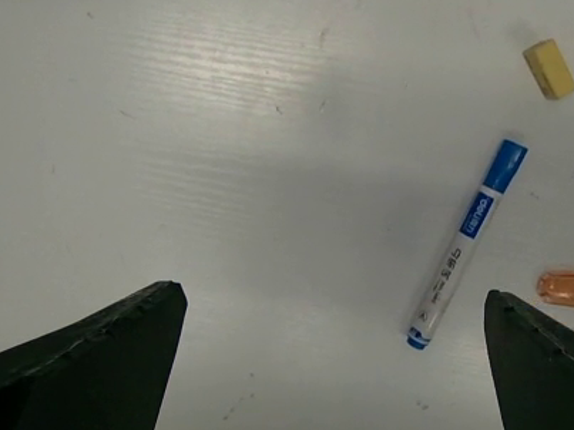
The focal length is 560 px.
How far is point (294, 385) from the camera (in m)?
0.375
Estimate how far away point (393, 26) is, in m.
0.324
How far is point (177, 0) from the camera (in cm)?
31.5
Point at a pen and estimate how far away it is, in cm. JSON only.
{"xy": [467, 245], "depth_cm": 34.5}
